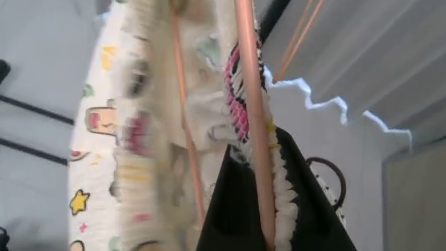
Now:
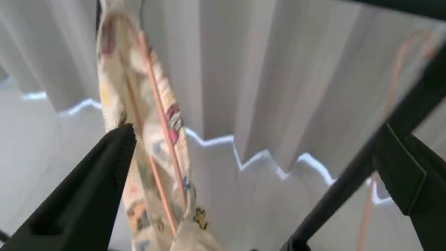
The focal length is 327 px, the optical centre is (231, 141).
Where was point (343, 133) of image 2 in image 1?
[290, 31]
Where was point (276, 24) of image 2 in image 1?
out of view
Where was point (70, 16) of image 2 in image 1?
out of view
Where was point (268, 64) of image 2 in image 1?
out of view
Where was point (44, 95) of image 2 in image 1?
out of view
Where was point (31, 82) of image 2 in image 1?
out of view
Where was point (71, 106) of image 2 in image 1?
out of view
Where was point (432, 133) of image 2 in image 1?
[364, 38]
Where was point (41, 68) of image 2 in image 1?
out of view
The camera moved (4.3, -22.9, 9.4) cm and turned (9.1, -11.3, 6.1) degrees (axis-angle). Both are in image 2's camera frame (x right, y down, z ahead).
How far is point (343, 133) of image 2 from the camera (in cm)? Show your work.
In image 1: (290, 31)
Lens distortion: small
Without the rotation = (290, 31) rotated by (-9.1, 11.3, -6.1) degrees = (346, 73)
Shift in y = 73 - 133 = -60 px
Pixels from centre = 73 - 141 = -68 px
Depth = (focal length * move down - pixels from centre * move ahead) / shift = (327 * (-22.9) - (-68) * 9.4) / (-60) = (-7488.3 - (-639.2)) / (-60) = -6849.1 / (-60) = 114.2 cm
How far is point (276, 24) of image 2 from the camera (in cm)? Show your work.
In image 1: out of view, so can't triangulate
Estimated depth ~ 84.2 cm
